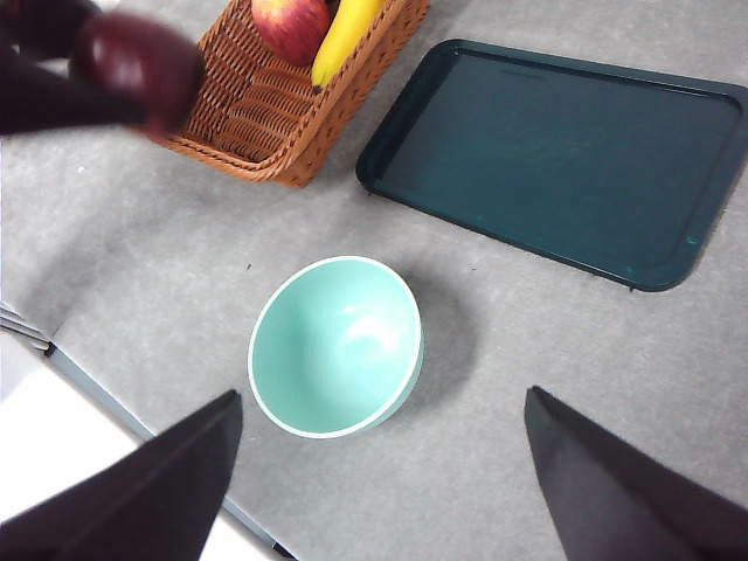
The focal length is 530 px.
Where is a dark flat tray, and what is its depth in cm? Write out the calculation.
Location: (554, 159)
Endpoints: (405, 83), (726, 202)
Apparent size = sqrt((726 - 405)**2 + (202 - 83)**2) = 342 px
Physical size ~ 27.3 cm
Depth = focal length * physical size / apparent size = 530 * 27.3 / 342 = 42.3 cm
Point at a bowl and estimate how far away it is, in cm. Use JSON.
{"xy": [338, 347], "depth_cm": 38.6}
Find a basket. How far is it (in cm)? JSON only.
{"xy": [281, 116], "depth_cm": 51.4}
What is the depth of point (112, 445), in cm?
42.9
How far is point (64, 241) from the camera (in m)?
0.565
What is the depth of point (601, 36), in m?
0.428
